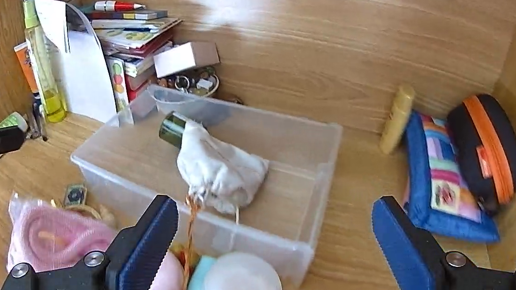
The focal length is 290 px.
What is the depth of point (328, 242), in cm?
28.1
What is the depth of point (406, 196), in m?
0.317
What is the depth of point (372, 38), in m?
0.363
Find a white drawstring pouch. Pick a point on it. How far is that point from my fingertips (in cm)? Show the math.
Where the fingertips would meet: pixel (275, 205), depth ≈ 12.9 cm
White drawstring pouch: pixel (225, 176), depth ≈ 26.3 cm
Forward = object depth − fingertip depth = 26.3 − 12.9 = 13.4 cm
Right of the fingertips ≈ -4.6 cm
Down from the fingertips ≈ 1.1 cm
Distance = √(forward² + right² + down²) = √(13.4² + (-4.6)² + 1.1²) = 14.2 cm
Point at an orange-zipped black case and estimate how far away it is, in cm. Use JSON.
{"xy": [483, 136], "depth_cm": 25.5}
